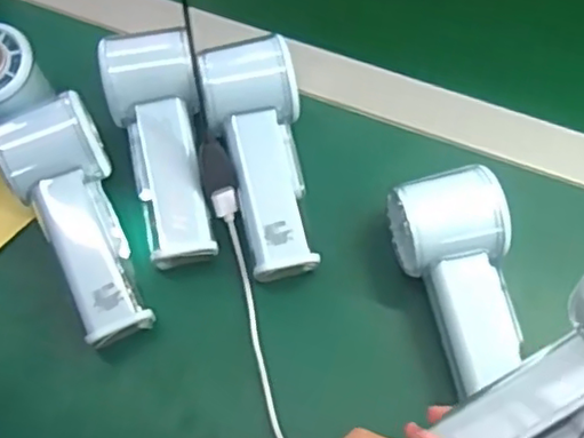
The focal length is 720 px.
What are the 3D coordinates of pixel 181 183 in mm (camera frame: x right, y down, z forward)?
(-67, -22, 435)

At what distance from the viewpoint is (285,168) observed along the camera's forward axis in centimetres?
43.9

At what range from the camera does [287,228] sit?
42.4 cm

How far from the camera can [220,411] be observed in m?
0.423

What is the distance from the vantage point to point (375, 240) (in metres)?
0.465

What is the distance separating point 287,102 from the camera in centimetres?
44.8

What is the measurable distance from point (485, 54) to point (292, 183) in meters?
0.422

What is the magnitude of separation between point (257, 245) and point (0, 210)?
16.8 cm

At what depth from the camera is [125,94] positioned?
0.452 metres

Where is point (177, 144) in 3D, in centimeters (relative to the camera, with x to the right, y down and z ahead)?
(-7.1, -4.7, 44.2)

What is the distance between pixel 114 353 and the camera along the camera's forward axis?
1.429 ft

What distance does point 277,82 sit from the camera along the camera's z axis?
0.441 meters

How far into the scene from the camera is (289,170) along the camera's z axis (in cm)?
44.0

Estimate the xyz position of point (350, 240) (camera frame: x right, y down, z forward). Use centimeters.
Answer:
(3.7, 1.3, 46.8)
